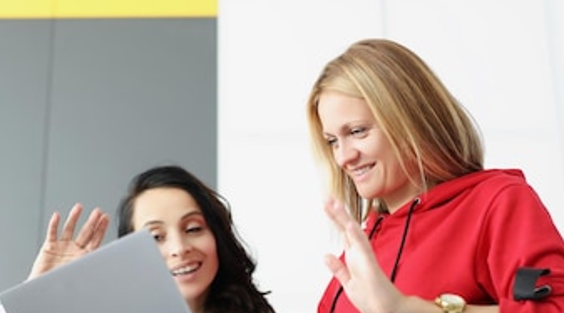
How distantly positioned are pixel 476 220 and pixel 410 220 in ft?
0.48

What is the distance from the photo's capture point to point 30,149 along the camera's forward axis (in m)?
2.90

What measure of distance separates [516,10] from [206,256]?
1.69 metres

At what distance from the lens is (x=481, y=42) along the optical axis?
10.2ft

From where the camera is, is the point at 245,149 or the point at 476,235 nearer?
the point at 476,235

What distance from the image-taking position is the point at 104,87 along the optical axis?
2997 millimetres

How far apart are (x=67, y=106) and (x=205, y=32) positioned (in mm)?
528

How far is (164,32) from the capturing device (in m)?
3.08

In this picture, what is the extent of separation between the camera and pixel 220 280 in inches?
82.7

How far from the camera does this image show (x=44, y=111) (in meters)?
2.96

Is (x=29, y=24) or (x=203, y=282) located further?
(x=29, y=24)

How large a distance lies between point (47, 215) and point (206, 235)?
37.1 inches

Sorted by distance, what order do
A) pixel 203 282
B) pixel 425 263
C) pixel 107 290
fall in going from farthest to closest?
pixel 203 282 > pixel 425 263 > pixel 107 290

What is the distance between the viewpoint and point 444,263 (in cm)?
139

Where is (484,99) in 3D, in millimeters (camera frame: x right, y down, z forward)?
(689, -193, 3033)

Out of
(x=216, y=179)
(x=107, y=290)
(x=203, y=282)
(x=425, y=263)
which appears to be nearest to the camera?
(x=107, y=290)

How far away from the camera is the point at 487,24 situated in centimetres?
314

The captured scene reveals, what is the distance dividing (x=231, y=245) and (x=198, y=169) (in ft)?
2.64

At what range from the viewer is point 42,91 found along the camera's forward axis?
2.98 m

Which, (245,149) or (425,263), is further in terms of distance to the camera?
(245,149)

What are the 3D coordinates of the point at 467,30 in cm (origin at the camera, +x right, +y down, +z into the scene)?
(65, -44, 312)

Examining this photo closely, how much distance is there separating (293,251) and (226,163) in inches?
14.4

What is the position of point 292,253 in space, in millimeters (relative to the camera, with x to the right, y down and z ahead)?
(32, 304, 2774)
